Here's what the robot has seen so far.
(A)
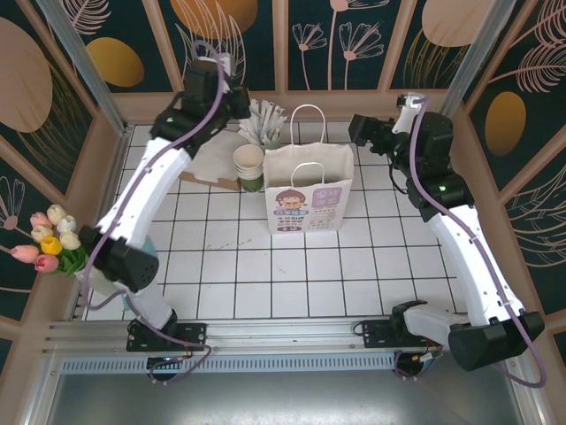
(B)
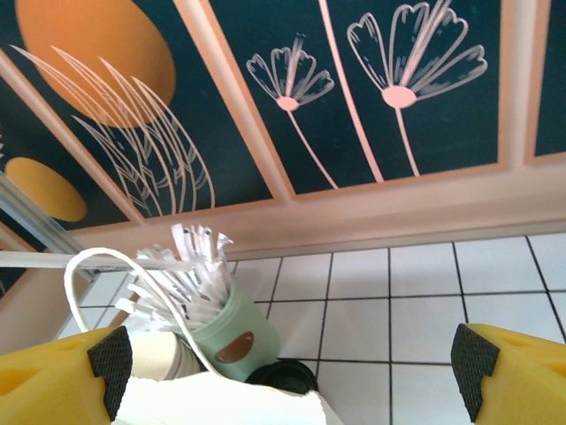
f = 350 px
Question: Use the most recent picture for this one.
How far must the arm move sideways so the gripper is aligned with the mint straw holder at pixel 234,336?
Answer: 2.5 inches to the left

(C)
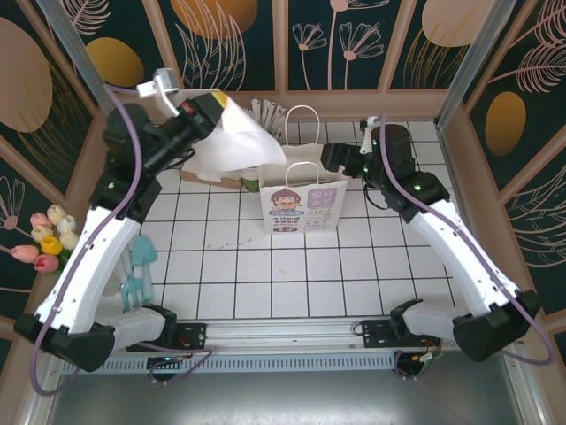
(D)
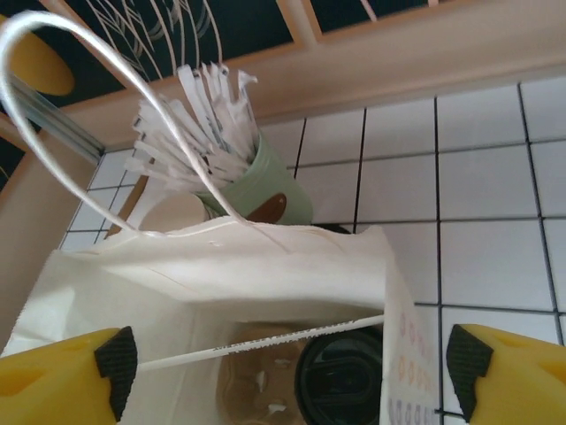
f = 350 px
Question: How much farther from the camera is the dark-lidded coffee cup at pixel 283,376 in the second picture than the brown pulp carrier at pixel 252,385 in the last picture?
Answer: 3.1 inches

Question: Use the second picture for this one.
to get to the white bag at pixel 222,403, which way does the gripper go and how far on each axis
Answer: 1.6 inches to the left, 5.4 inches down and 3.2 inches forward

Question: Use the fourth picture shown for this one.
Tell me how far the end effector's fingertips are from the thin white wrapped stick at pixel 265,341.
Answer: 7.1 inches

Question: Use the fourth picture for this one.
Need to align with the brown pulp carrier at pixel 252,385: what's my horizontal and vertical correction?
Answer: 1.5 inches to the left and 10.8 inches down

